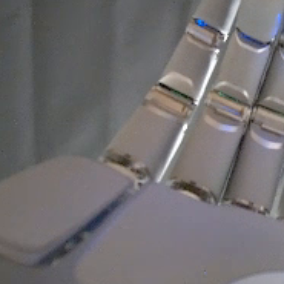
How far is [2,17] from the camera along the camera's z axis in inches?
22.02

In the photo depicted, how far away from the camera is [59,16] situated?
0.552 meters

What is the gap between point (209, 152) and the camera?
11.0 cm

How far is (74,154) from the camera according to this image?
67.7 cm

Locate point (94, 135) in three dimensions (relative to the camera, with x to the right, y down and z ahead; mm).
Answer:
(-71, -11, 656)

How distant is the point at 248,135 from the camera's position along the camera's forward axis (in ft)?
0.371

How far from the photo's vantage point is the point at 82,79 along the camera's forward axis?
0.601 m

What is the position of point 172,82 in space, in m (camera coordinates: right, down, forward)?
(0.010, -0.019, 0.118)

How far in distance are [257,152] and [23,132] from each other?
23.04 inches

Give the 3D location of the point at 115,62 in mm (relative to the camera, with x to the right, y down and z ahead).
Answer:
(-34, -117, 583)

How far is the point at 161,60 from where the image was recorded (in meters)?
0.576

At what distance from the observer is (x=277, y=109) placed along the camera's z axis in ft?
0.364

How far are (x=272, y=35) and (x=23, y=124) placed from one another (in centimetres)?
58.0

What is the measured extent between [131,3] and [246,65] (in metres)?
0.454

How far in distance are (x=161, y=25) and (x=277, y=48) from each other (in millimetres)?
456

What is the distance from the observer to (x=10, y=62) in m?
0.593
